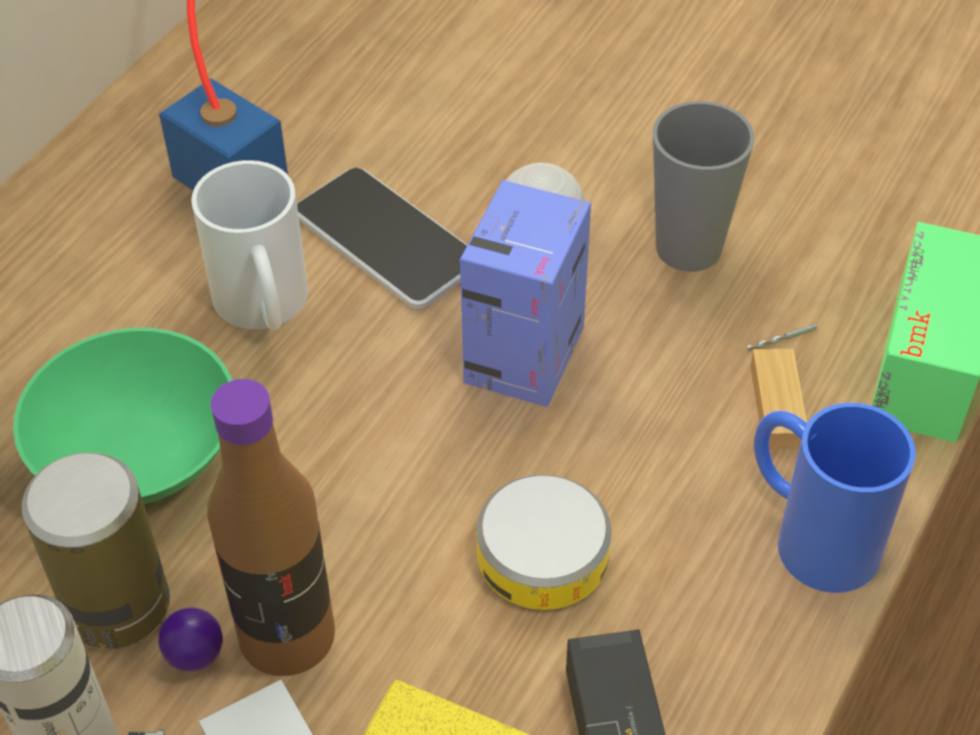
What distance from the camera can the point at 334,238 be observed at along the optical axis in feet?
3.934

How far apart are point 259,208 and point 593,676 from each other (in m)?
0.435

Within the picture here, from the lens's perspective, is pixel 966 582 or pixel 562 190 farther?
pixel 966 582

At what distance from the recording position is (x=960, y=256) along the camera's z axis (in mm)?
1095

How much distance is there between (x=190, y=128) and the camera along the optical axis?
46.77 inches

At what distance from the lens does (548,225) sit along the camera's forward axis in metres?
1.040

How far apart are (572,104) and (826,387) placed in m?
0.343

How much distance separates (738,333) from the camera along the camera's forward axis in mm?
1147

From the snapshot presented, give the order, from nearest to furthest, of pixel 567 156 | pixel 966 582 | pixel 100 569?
pixel 100 569
pixel 567 156
pixel 966 582

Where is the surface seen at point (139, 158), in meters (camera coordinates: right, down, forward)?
(-0.279, -0.166, 1.269)

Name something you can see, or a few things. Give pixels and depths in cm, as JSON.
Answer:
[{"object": "phone", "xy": [385, 236], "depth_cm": 120.0}, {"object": "ball", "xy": [190, 639], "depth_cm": 94.8}]

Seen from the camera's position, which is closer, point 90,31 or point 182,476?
point 182,476

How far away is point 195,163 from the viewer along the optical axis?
3.972 ft

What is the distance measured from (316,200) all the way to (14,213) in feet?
0.765

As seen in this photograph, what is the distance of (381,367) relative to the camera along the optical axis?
1.129 metres

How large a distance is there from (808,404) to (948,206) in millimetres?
236

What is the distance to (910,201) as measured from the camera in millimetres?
1233

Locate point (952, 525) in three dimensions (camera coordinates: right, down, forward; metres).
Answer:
(0.531, 0.182, 1.831)
